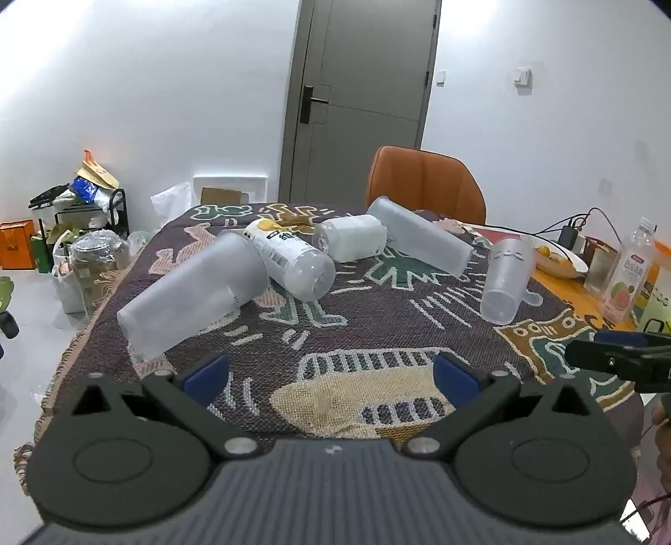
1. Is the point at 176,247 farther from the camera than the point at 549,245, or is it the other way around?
point at 549,245
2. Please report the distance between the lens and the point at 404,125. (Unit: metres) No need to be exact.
1.8
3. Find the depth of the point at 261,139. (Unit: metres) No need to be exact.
1.6
